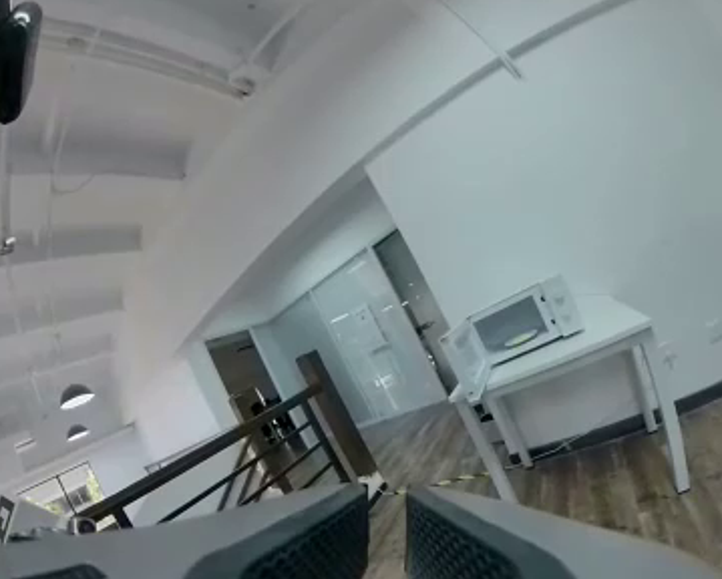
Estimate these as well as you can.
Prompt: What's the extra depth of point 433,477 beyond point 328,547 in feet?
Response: 6.5 feet

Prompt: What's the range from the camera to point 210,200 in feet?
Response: 9.3 feet

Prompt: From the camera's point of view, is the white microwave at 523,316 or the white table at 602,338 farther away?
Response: the white microwave

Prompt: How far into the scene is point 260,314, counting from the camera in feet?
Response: 17.4 feet

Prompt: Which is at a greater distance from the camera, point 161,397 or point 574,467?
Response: point 161,397

